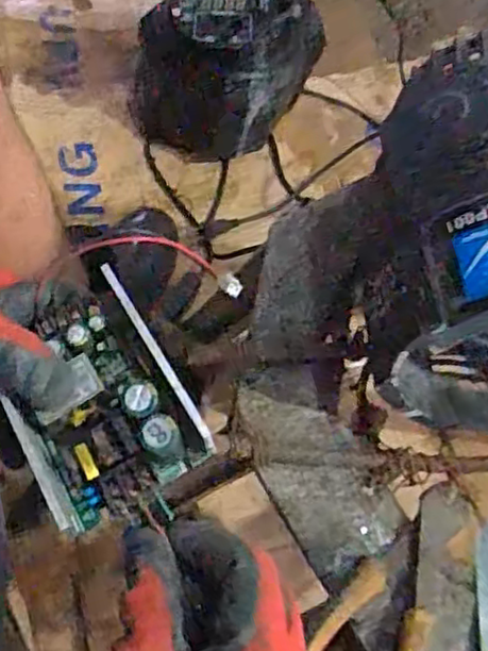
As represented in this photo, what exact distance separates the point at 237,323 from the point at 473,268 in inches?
7.75

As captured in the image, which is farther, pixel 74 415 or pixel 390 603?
pixel 390 603

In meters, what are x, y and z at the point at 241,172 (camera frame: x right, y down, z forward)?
(-0.003, -0.215, 0.970)

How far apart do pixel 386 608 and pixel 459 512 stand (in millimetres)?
82

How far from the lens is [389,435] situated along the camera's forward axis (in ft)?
1.71

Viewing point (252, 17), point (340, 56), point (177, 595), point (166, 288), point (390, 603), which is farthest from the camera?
point (340, 56)

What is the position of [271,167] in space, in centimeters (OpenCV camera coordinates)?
(3.9, -22.7, 99.4)

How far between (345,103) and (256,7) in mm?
305

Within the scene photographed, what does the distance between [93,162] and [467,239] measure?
658 millimetres

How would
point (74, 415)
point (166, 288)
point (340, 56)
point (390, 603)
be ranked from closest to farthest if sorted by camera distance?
point (74, 415)
point (390, 603)
point (166, 288)
point (340, 56)

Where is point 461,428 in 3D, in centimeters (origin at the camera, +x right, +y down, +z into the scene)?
(14.9, 6.8, 53.2)

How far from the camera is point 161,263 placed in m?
0.89

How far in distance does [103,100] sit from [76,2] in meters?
0.21

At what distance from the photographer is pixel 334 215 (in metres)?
0.55

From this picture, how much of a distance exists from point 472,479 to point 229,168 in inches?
22.44

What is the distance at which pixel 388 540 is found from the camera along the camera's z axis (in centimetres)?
49.7

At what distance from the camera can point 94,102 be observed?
937 mm

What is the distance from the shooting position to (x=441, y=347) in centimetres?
53.7

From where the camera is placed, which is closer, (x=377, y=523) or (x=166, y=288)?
(x=377, y=523)

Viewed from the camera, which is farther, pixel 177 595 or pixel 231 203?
pixel 231 203

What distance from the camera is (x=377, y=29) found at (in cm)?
117.7

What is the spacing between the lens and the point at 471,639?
48.2 centimetres

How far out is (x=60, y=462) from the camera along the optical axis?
0.35 meters
